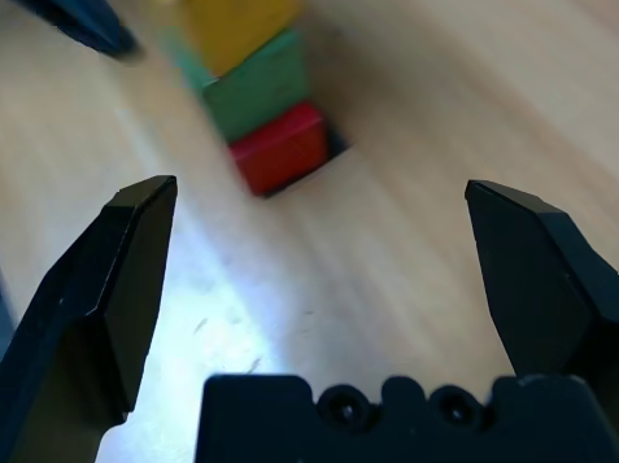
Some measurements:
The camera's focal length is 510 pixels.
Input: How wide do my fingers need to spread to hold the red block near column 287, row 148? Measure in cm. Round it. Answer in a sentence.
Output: The width of the red block near column 287, row 148 is 4cm.
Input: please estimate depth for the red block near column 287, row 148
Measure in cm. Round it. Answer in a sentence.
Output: Relative to the camera, the red block near column 287, row 148 sits at a depth of 22cm.
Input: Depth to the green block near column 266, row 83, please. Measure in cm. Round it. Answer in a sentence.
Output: From the viewpoint of this photo, the green block near column 266, row 83 is 19cm away.
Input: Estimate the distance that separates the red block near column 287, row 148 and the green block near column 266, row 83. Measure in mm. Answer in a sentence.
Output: Measured point to point, the red block near column 287, row 148 and the green block near column 266, row 83 are 36mm apart.
